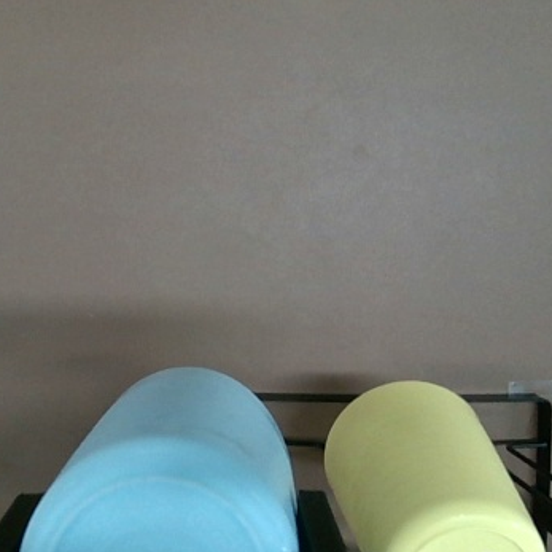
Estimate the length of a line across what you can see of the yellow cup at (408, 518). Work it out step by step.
Actual size ≈ 6.3 cm
Opposite edges: (357, 545), (504, 469)
Size in pixels = √((504 - 357)² + (545 - 469)²) = 165 px
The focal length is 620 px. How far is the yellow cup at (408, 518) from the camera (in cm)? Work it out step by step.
Depth = focal length × actual size / size in pixels = 620 × 6.3 / 165 = 23.7 cm
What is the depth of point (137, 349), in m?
0.37
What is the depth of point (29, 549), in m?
0.13
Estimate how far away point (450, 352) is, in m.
0.37
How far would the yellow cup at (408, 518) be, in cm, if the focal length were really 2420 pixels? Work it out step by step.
Depth = focal length × actual size / size in pixels = 2420 × 6.3 / 165 = 92.4 cm
